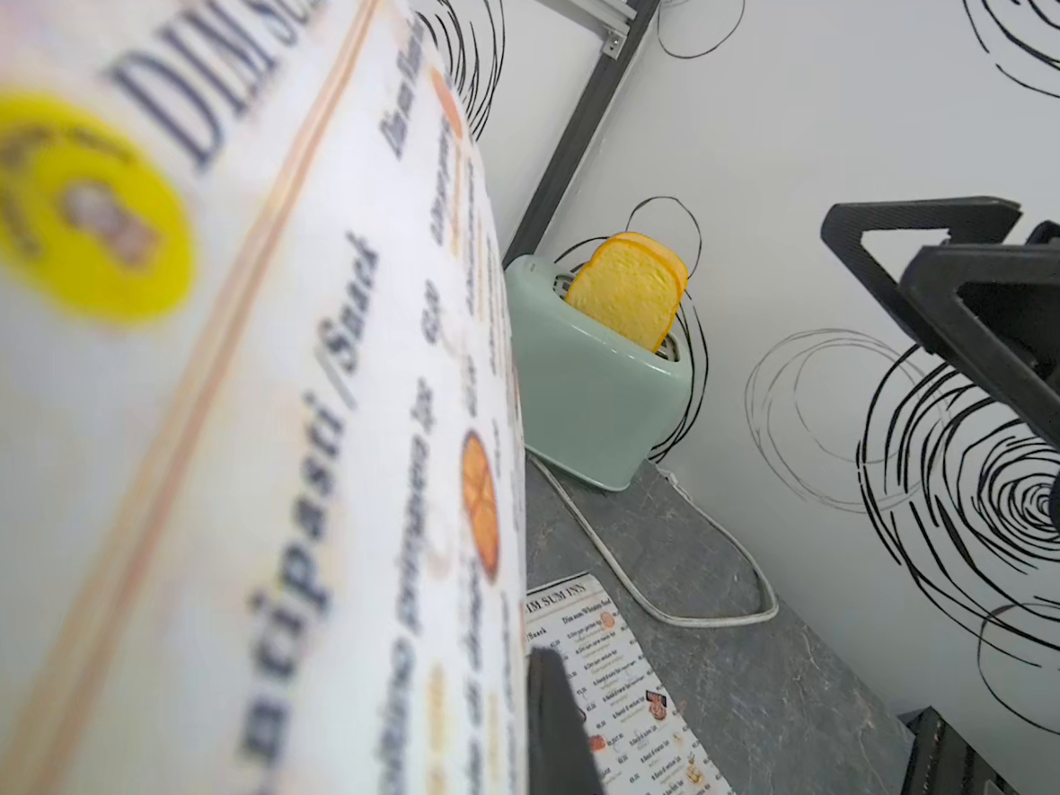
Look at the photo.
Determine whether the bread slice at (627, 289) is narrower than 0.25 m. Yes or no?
Yes.

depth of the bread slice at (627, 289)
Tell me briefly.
0.611 m from the camera.

